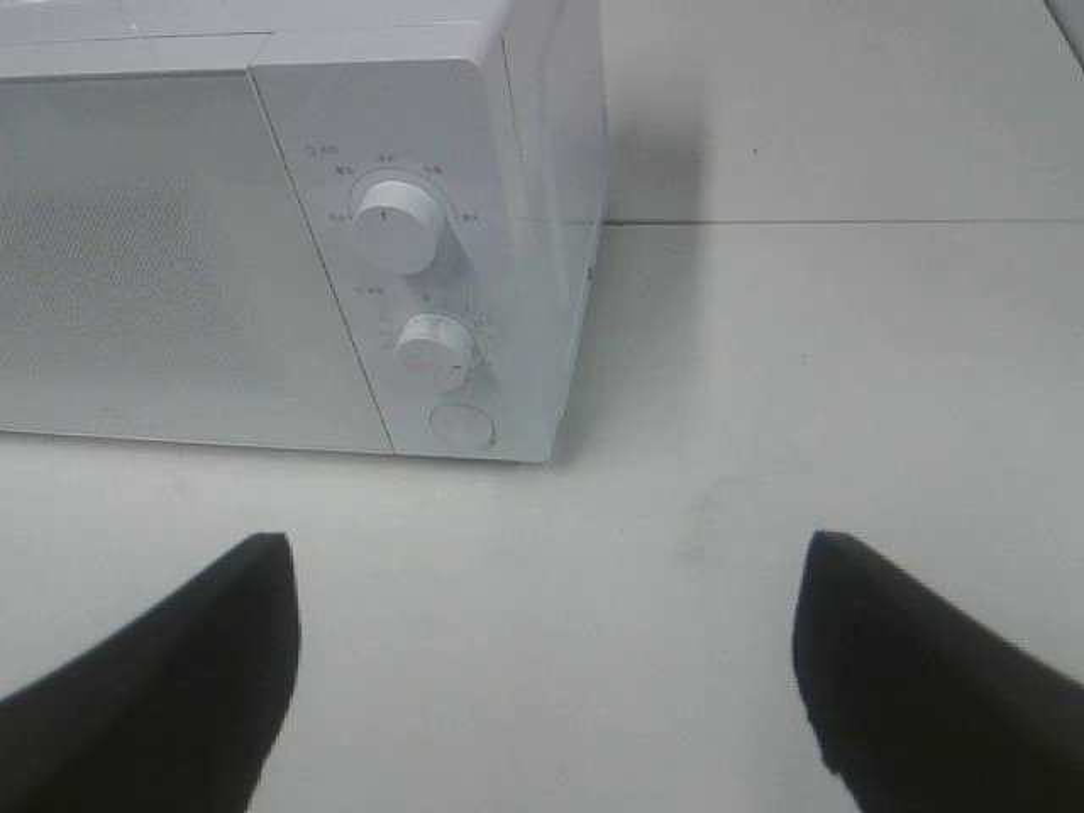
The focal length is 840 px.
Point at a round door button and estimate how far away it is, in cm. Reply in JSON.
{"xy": [400, 224], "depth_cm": 34.5}
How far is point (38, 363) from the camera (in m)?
0.481
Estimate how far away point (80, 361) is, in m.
0.473
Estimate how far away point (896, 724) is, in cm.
9.2
